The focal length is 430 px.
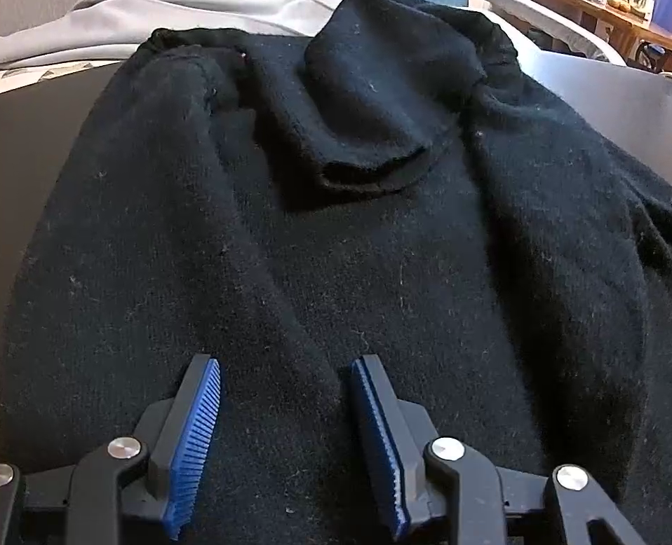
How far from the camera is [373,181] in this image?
17.7 centimetres

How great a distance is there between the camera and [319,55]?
208 millimetres

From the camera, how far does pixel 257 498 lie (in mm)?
96

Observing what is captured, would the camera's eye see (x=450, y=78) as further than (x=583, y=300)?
Yes

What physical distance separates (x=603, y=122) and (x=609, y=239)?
24.8 centimetres

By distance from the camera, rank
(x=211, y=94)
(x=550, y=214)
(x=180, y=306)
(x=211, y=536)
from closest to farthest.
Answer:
(x=211, y=536), (x=180, y=306), (x=550, y=214), (x=211, y=94)

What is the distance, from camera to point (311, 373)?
11.9 cm

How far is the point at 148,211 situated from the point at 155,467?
104 millimetres

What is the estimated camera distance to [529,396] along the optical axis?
12.5cm

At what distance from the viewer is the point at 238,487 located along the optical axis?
0.097 meters

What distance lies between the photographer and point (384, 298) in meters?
0.144

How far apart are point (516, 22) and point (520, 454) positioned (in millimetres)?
1032

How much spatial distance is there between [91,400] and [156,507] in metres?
0.056

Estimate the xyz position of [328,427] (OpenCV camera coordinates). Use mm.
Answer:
(-1, 41, 110)

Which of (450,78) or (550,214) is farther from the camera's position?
(450,78)

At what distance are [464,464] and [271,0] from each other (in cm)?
78.7

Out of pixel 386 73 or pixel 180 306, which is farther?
pixel 386 73

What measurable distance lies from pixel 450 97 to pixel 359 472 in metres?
0.201

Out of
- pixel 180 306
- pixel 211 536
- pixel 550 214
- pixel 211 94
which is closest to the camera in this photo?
pixel 211 536

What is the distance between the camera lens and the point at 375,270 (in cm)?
15.1

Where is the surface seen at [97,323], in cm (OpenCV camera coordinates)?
(-7.3, 1.7, 11.9)

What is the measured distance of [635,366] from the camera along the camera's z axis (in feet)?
0.386

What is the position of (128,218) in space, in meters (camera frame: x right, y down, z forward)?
(-0.075, -0.019, 0.144)
